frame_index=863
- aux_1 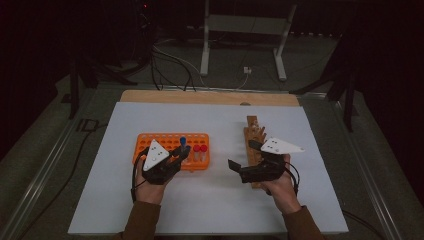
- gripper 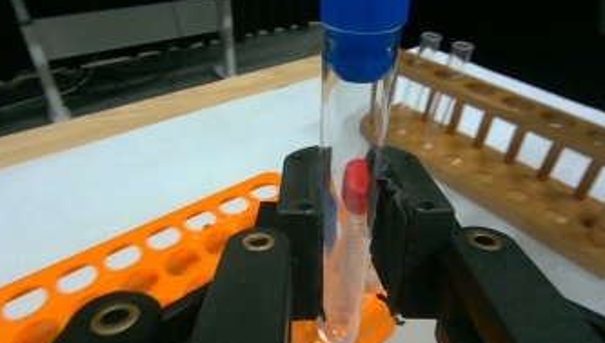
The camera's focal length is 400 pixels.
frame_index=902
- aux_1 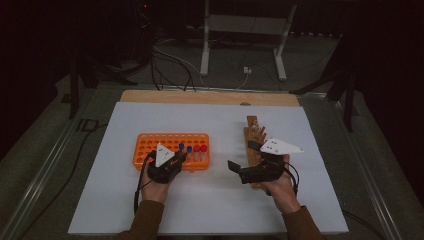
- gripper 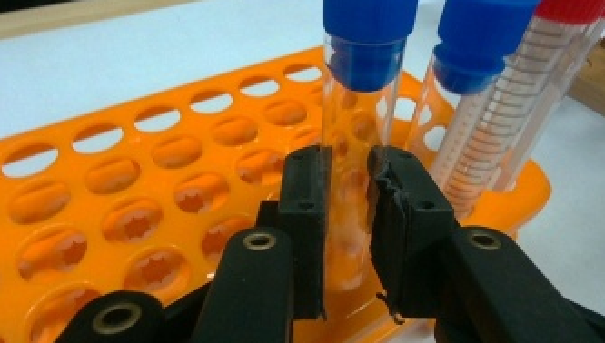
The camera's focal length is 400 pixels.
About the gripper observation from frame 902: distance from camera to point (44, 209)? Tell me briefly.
5.1 inches.
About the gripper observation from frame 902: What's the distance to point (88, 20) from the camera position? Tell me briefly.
About 13.8 inches from the camera.
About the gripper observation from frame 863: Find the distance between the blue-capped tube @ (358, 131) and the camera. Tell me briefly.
I'd say 2.7 inches.
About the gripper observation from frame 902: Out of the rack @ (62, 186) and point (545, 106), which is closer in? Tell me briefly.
Should be point (545, 106).
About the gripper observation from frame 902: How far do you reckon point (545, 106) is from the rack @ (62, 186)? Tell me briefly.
It's about 6.0 inches.
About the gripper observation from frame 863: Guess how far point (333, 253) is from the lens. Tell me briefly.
I'd say 3.4 inches.
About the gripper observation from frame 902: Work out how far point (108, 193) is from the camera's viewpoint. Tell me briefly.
The camera is 5.2 inches from point (108, 193).
